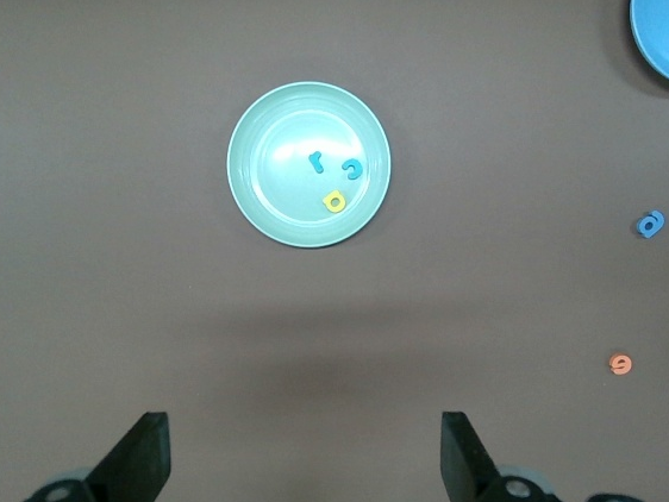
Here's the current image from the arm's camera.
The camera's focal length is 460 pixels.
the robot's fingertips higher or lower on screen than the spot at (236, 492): higher
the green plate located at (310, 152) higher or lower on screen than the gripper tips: higher
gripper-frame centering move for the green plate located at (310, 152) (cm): 2.2 to the left; 14.4 up
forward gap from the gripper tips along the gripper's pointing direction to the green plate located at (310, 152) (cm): 42.1
